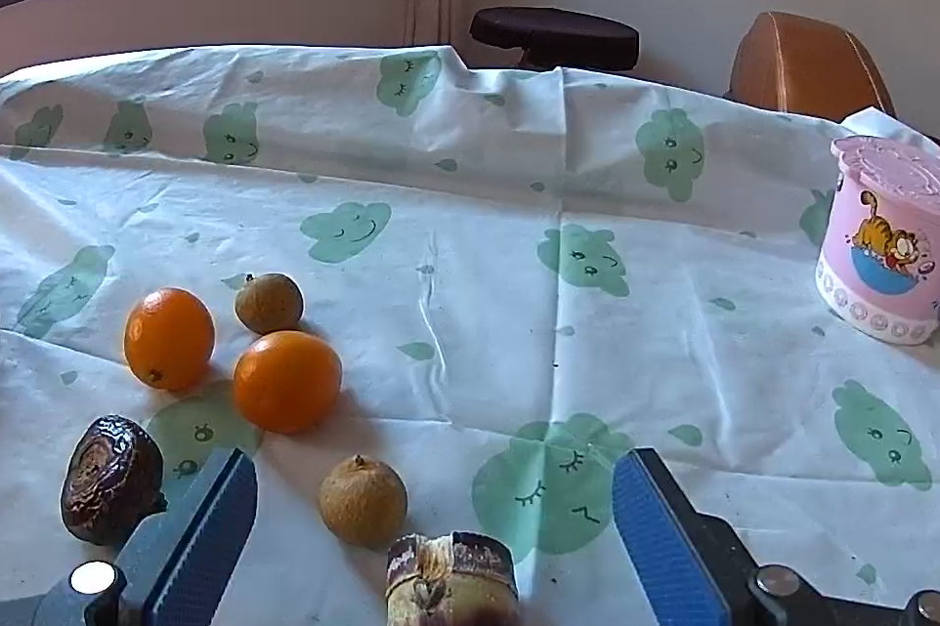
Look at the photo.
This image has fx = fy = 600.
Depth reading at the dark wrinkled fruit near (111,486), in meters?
0.147 m.

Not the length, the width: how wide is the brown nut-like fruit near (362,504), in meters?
0.025 m.

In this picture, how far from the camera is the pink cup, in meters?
0.214 m.

